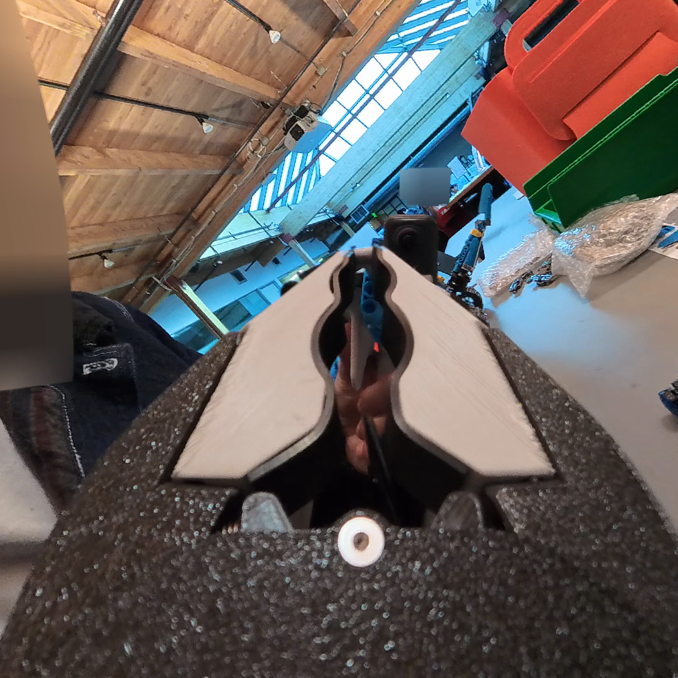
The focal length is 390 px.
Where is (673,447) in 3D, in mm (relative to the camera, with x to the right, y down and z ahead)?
(177, 56, 199)

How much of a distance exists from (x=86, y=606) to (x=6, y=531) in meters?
0.262

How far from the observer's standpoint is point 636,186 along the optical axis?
1.391ft

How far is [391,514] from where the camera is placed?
10.98 inches

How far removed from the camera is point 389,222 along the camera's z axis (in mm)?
301

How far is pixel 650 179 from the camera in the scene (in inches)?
16.42

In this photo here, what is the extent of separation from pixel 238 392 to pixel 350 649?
0.047 metres

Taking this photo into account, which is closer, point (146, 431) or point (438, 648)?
point (438, 648)

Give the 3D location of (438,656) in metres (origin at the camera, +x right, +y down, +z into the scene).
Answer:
(0.011, 0.034, 0.046)

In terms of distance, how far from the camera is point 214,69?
11.588 feet

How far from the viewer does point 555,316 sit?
0.407 m

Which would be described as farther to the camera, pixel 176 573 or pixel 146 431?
pixel 146 431

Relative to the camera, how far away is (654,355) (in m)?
0.255

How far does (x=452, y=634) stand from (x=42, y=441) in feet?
1.010

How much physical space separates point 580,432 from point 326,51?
5584 millimetres

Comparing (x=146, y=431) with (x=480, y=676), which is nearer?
(x=480, y=676)

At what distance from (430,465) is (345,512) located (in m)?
0.249

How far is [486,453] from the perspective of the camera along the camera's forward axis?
0.223 feet

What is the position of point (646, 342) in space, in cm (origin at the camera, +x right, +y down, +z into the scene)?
(22.8, 0.1, 27.1)

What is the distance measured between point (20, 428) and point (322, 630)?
1.010 feet

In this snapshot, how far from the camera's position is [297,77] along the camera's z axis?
181.72 inches
